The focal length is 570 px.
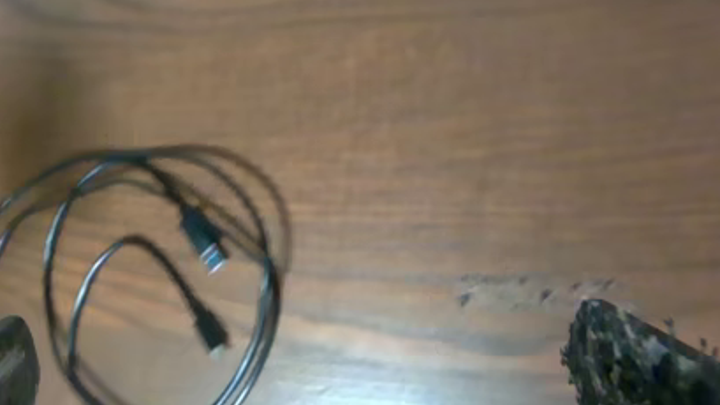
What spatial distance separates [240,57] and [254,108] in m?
0.036

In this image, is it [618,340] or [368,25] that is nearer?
[618,340]

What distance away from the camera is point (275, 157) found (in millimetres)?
348

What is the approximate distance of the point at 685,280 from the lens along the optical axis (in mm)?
288

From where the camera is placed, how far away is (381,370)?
1.073ft

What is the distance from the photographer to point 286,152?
34.6 centimetres

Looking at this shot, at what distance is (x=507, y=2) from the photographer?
1.021 ft

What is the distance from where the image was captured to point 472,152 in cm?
31.5

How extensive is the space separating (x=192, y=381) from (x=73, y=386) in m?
0.100

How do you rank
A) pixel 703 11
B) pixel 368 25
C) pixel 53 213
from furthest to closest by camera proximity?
1. pixel 53 213
2. pixel 368 25
3. pixel 703 11

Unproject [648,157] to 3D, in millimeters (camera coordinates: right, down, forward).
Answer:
(137, -22, 292)

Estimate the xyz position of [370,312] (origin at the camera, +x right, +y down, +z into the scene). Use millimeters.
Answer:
(5, 61, 329)

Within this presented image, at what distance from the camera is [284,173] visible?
1.135ft

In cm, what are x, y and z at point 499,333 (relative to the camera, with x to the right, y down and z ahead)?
(7.0, 6.7, 31.0)

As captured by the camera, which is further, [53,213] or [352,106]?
[53,213]

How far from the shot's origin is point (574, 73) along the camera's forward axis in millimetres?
302

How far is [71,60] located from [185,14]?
0.338 ft

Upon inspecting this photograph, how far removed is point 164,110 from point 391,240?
0.579 feet

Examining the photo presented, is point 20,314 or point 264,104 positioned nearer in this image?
point 264,104

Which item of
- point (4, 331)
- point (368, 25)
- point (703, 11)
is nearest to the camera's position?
point (4, 331)

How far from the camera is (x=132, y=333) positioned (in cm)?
37.5

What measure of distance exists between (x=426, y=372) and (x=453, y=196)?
9.6 cm

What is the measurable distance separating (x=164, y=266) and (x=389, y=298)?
0.494 ft
